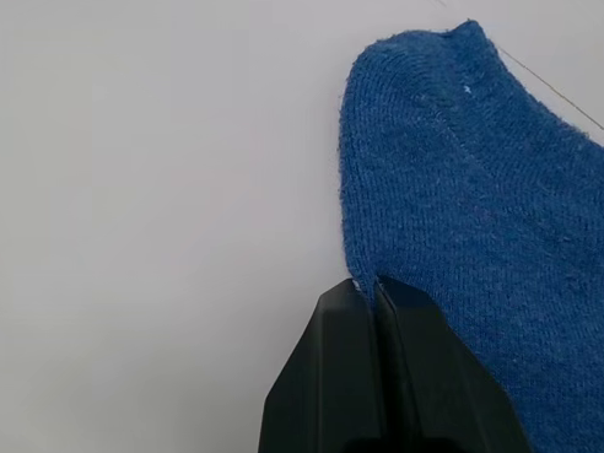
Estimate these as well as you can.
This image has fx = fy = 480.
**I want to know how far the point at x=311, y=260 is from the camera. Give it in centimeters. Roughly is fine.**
roughly 10 centimeters

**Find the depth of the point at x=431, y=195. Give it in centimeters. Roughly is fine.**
roughly 10 centimeters

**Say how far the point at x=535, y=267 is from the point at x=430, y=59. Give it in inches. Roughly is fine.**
roughly 2 inches

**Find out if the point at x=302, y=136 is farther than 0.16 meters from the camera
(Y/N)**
N

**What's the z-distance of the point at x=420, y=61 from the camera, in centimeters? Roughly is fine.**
roughly 12 centimeters

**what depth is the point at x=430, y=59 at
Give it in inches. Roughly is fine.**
roughly 5 inches

